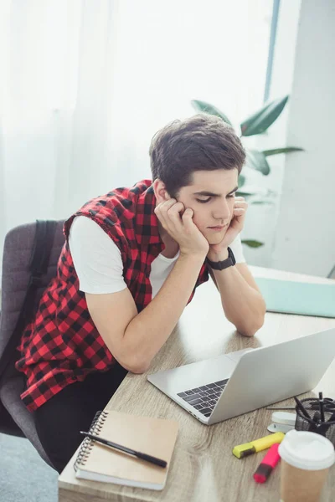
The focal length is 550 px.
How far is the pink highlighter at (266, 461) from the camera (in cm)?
80.3
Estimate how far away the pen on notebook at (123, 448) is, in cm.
78.8
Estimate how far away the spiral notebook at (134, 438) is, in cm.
80.5
